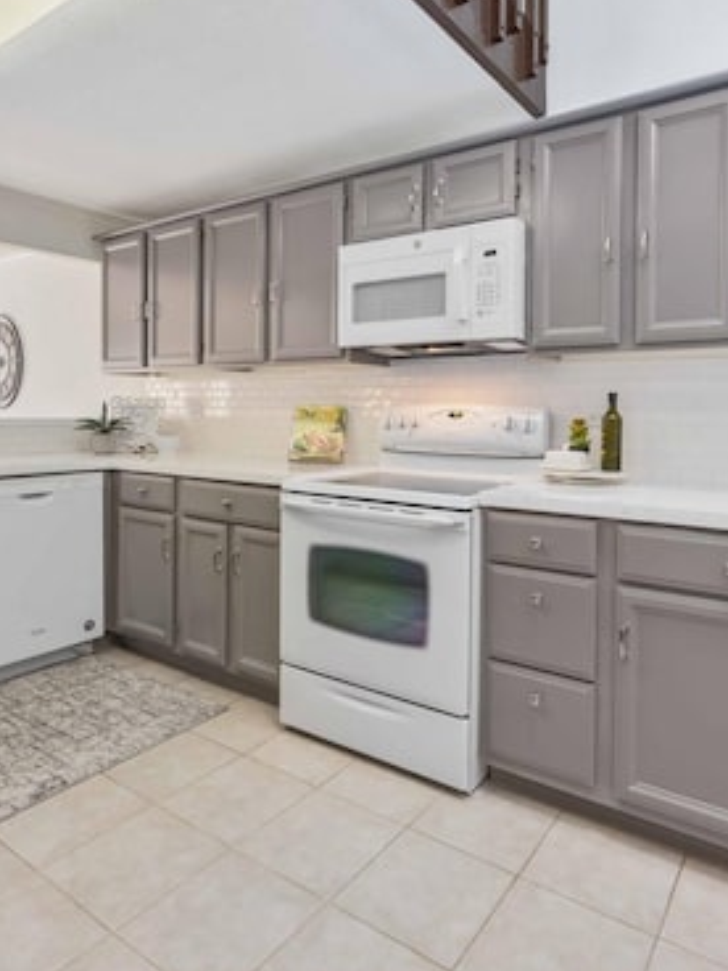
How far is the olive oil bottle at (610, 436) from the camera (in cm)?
253.7
